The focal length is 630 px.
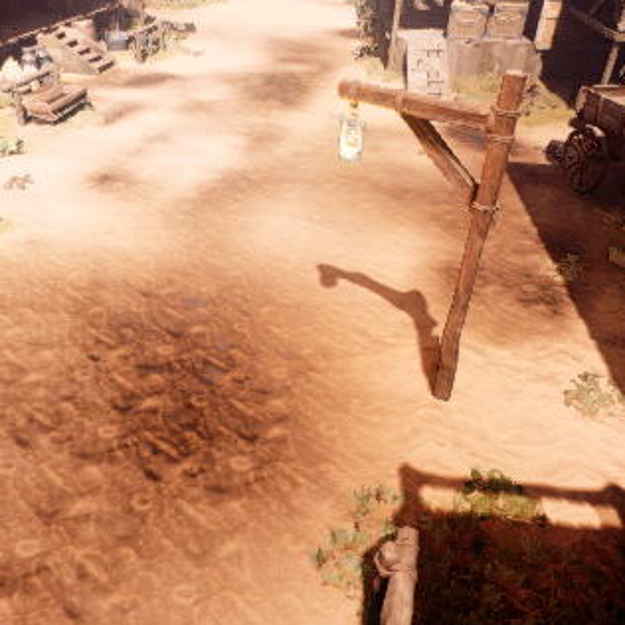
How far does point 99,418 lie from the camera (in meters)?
6.41

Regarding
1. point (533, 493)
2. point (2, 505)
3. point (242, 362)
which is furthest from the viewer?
point (242, 362)

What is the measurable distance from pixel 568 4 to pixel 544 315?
39.6 feet

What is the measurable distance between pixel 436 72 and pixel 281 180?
764 cm

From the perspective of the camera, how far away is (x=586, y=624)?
4.97 meters

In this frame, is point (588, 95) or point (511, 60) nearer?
point (588, 95)

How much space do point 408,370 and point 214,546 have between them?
3101 mm

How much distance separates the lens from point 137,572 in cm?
503

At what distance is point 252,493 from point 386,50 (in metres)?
15.9

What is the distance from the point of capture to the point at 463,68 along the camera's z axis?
18079 mm

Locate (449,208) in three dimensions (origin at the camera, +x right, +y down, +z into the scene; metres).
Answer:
(2.31, -1.77, 11.02)

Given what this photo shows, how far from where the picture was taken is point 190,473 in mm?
5904

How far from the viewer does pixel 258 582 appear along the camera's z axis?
5049mm

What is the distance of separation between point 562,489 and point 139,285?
222 inches

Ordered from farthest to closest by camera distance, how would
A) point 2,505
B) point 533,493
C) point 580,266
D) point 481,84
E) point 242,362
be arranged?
1. point 481,84
2. point 580,266
3. point 242,362
4. point 533,493
5. point 2,505

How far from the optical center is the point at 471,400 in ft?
22.9

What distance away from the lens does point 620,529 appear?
5.75m

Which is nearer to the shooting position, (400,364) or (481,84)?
(400,364)

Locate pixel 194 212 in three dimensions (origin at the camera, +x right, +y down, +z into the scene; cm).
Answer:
(-199, -166, 1042)

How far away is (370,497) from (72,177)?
8533 mm

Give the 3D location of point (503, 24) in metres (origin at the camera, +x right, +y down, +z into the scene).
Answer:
(5.19, -7.94, 17.87)

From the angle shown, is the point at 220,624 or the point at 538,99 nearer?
the point at 220,624

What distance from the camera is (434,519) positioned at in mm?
5658
